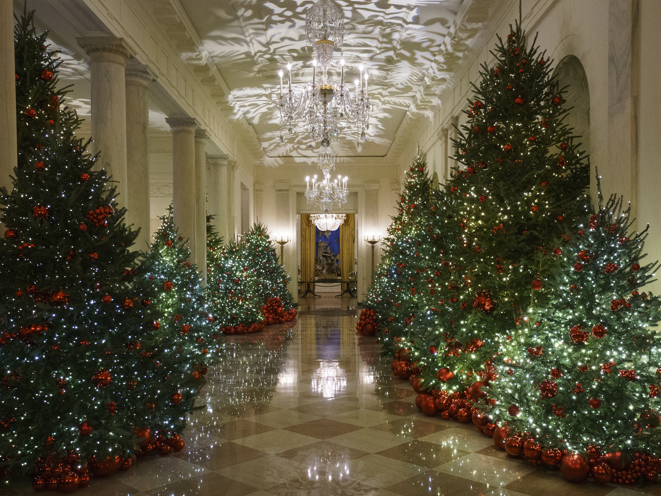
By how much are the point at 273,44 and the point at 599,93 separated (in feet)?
19.2

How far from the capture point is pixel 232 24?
857 centimetres

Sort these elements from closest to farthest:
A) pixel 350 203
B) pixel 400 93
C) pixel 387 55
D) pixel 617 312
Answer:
pixel 617 312, pixel 387 55, pixel 400 93, pixel 350 203

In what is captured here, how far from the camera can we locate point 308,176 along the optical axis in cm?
1495

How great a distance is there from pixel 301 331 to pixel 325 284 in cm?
1530

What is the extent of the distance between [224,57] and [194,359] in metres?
6.67

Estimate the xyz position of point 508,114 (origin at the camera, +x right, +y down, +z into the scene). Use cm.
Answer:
(178, -133, 555)

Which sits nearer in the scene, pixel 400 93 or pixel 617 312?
pixel 617 312

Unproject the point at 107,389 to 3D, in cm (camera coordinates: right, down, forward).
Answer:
(-165, 105, 398)

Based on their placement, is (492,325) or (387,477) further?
(492,325)

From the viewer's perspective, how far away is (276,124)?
1547 centimetres

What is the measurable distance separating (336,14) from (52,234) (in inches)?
167

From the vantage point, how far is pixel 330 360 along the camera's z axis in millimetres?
8794

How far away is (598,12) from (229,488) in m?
5.30

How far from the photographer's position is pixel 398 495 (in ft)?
12.0

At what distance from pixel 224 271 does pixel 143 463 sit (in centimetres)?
795

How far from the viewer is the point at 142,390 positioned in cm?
425

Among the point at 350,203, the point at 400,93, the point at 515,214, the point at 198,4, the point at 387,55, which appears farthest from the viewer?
the point at 350,203

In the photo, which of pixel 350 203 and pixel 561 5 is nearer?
pixel 561 5

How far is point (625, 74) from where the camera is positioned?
4692 mm

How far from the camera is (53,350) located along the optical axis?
376cm

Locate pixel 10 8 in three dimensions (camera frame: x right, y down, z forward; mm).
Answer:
(-2531, -1889, 4260)

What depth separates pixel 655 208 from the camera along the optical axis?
4.44 meters
